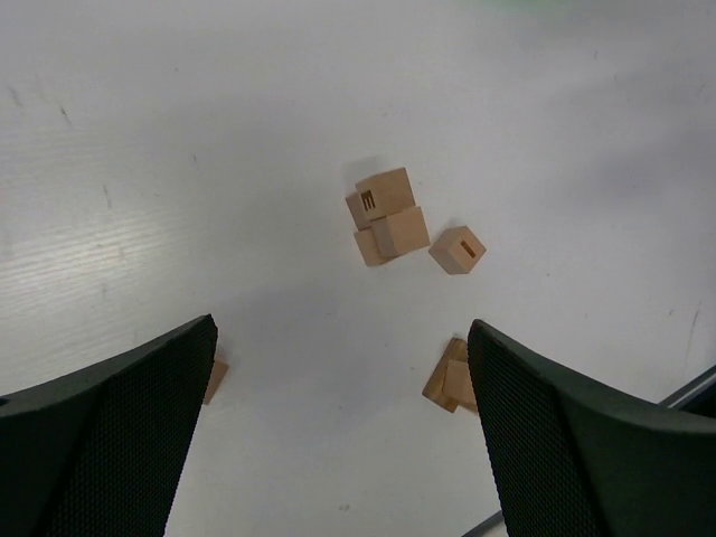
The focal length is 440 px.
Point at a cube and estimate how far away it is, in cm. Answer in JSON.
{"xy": [401, 234], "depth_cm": 31.6}
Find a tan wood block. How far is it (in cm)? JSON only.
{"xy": [455, 351], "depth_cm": 38.5}
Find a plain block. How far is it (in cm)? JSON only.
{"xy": [354, 201], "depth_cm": 35.3}
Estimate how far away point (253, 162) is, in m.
0.34
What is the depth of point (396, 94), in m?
0.38
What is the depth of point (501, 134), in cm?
42.2
